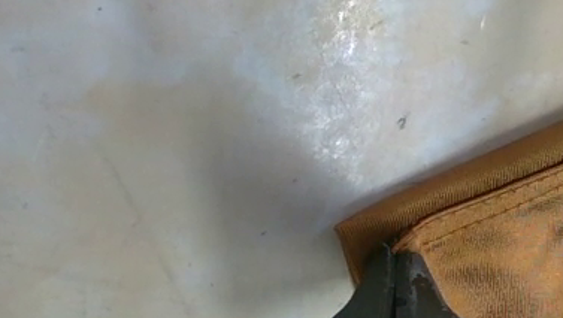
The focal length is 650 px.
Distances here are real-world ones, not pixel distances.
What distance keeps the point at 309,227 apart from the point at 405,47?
4.4 centimetres

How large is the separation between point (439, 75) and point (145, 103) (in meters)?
0.060

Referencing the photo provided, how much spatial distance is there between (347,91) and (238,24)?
0.026 m

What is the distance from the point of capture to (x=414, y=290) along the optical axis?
113 millimetres

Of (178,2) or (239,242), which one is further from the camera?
(239,242)

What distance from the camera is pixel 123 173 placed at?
12.5 cm

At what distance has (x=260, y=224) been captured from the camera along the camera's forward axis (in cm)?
13.8

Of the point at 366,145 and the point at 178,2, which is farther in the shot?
the point at 366,145

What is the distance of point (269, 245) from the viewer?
0.461ft

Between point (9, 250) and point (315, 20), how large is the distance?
6.9cm

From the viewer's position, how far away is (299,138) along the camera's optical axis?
133 mm

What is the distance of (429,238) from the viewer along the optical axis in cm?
14.7

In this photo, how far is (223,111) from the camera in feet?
0.414

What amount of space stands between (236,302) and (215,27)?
60 millimetres

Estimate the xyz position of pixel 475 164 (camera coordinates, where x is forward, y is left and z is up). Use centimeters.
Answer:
(14.7, -4.6, -0.1)

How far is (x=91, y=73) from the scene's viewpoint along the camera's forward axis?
0.117 meters

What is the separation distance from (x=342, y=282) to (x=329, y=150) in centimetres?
3.4

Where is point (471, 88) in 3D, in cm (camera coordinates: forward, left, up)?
(14.0, -4.2, 1.6)

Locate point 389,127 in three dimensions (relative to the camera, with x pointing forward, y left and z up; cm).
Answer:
(13.8, -2.3, 0.7)

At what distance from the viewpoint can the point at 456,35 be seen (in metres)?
0.134
